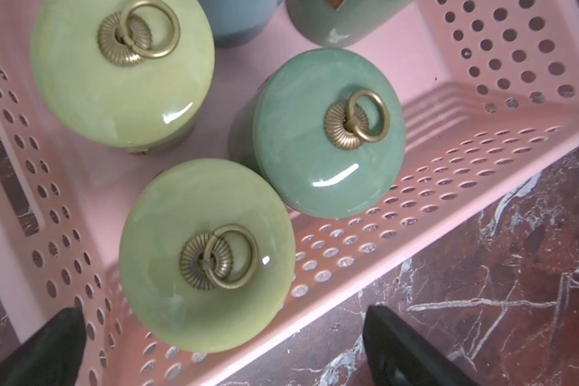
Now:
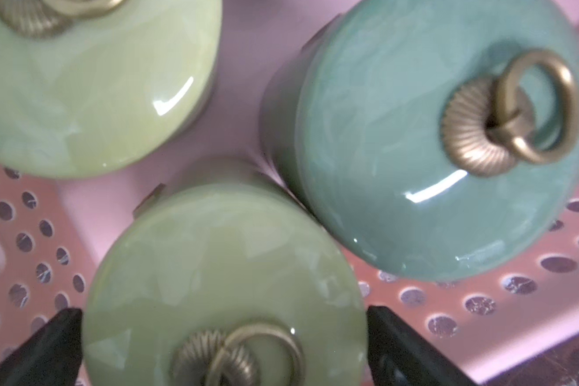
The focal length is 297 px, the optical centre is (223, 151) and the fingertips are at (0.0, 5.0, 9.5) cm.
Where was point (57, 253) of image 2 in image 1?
[72, 231]
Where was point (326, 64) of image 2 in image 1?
[267, 92]
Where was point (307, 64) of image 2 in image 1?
[258, 95]
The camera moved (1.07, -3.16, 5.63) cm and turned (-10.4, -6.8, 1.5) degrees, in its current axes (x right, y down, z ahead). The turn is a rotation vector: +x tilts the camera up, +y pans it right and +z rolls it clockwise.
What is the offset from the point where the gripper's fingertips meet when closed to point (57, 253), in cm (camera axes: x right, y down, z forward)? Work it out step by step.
Same point in image 1: (72, 231)
Lens distortion: small
Without the rotation = (72, 231) rotated by (10.4, 6.8, -1.5) degrees = (119, 176)
Disparity in y = 176 - 253 = -77 px
Pixels from centre = 176 - 151 = 25 px
Depth = (focal length · move down - pixels from centre · move ahead) / disparity = (297 · (-3.16) - 25 · 5.63) / (-77) = (-938.52 - 140.75) / (-77) = -1079.27 / (-77) = 14.0 cm
Right of the camera ≈ -7.9 cm
Down from the camera ≈ 4.5 cm
From the fingertips = (right, down, depth) - fingertips = (-7.9, 4.5, 14.0) - (0.0, 5.0, 9.5) = (-7.9, -0.5, 4.5) cm
Is that point where the fingertips would close? no
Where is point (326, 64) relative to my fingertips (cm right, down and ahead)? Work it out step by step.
Same point in image 1: (267, 92)
Lens distortion: small
Without the rotation = (267, 92) rotated by (10.4, 6.8, -1.5) degrees = (305, 29)
Disparity in y = 29 - 64 = -35 px
Pixels from centre = 29 - 151 = -122 px
Depth = (focal length · move down - pixels from centre · move ahead) / disparity = (297 · (-3.16) - (-122) · 5.63) / (-35) = (-938.52 - (-686.86)) / (-35) = -251.66 / (-35) = 7.2 cm
Right of the camera = (x - centre x) · depth / focal length = (326 - 223) · 7.2 / 297 = 2.5 cm
Down from the camera = (y - centre y) · depth / focal length = (64 - 151) · 7.2 / 297 = -2.1 cm
From the fingertips = (right, down, depth) - fingertips = (2.5, -2.1, 7.2) - (0.0, 5.0, 9.5) = (2.5, -7.1, -2.3) cm
Is that point where the fingertips would close? no
